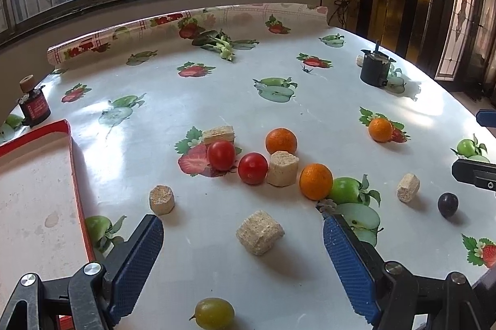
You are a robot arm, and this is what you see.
1. width of the beige crumbly block at x=260, y=231, in centimeters? Answer in JSON.
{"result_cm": 3.3}
2. Can you tell me whether the green grape at x=213, y=313 or the red-rimmed white tray is closer to the camera? Answer in JSON.
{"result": "green grape"}
3. What's the depth of the beige crumbly block at x=260, y=231 in this frame, in centimeters? Answer in JSON.
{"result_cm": 18.4}
